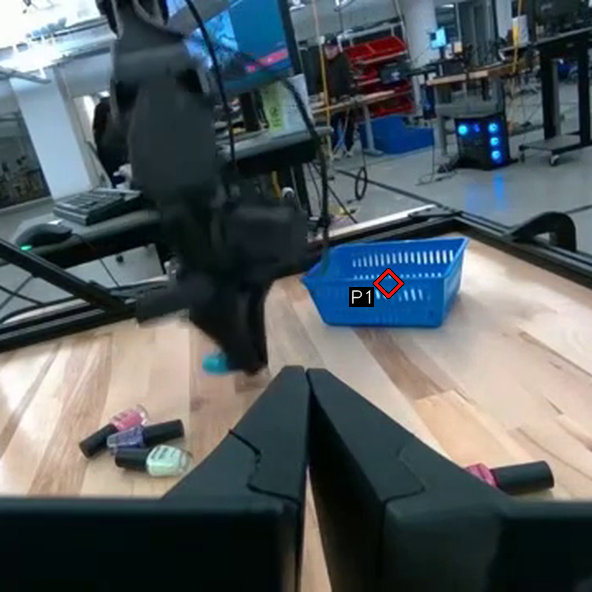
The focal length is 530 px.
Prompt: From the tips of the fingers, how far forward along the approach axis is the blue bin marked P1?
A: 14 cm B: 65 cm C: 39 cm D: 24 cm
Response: C: 39 cm

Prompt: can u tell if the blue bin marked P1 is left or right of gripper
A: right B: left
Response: A: right

